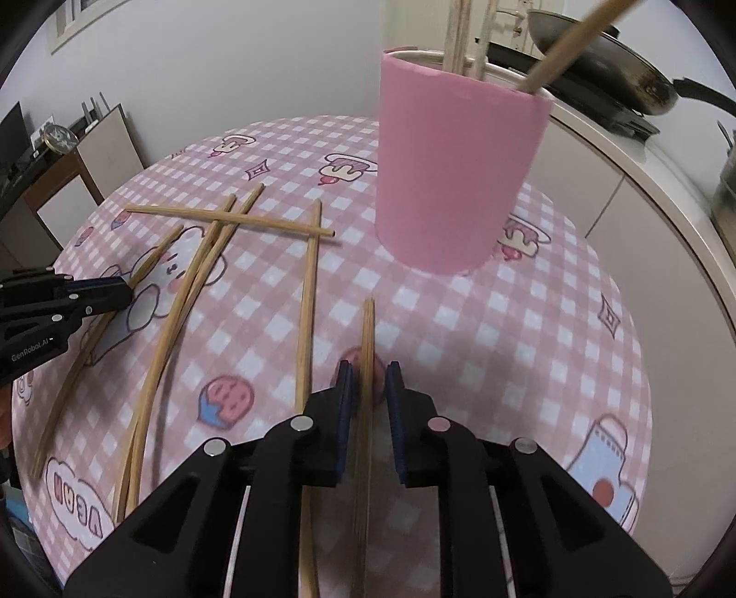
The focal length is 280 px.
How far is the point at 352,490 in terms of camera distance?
0.099m

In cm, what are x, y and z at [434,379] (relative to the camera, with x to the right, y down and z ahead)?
(3.1, 3.7, 12.6)

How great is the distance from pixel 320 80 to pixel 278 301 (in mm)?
1542

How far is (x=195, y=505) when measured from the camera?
1.68 inches

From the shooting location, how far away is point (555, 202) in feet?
0.974

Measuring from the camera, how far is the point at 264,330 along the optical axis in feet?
0.454

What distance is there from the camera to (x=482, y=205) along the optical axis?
0.384 feet

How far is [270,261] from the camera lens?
0.162 metres

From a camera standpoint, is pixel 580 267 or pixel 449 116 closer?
pixel 449 116

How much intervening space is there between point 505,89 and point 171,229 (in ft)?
0.756

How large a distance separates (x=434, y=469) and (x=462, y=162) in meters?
0.107

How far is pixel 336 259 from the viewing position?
16.4 cm

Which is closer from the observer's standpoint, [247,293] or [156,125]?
[247,293]

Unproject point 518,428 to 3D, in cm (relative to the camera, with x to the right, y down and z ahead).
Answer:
(7.2, 6.1, 11.1)

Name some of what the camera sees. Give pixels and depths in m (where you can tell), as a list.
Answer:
- pink cup [460,183]: 0.108 m
- frying pan [612,77]

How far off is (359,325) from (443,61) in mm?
151

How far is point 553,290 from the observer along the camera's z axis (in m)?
0.155
